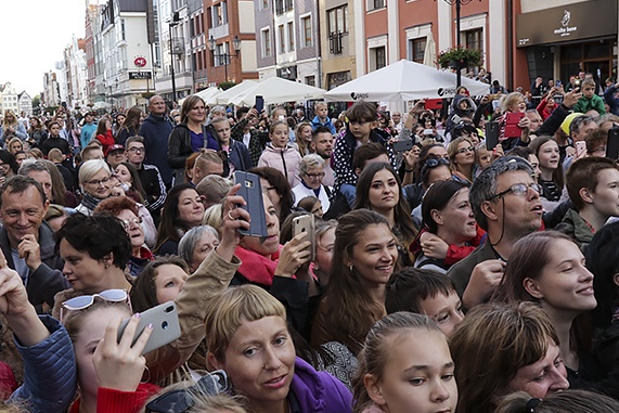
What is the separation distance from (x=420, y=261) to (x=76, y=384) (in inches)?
108

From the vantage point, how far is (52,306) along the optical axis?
4011 mm

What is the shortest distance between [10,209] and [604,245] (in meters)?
3.88

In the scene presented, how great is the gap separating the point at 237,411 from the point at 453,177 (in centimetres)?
413

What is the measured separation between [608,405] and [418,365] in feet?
2.03

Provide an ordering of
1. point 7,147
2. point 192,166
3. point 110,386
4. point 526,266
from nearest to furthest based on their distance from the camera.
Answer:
point 110,386, point 526,266, point 192,166, point 7,147

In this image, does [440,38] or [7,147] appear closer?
[7,147]

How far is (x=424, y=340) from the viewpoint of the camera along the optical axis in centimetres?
244

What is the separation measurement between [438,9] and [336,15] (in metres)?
8.88

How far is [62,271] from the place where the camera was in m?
4.27

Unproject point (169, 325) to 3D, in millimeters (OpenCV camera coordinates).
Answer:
(-473, 402, 2198)

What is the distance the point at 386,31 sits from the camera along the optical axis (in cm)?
2760

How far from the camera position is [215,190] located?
18.5ft

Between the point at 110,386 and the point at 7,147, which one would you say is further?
the point at 7,147

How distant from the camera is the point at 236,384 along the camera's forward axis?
2.58 metres

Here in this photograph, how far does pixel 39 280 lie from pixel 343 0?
28835 millimetres

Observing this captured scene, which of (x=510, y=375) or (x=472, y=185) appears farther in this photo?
(x=472, y=185)

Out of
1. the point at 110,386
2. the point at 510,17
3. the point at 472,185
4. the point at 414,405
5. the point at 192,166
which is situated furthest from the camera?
the point at 510,17

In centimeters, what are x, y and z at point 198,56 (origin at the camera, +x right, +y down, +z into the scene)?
(-941, -1272, 5463)

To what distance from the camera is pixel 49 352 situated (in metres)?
2.24

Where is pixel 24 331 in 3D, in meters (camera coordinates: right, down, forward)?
(-0.98, 0.43, 2.22)

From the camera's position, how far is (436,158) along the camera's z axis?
6.00 meters

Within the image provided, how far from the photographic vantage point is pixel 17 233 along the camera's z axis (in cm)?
470
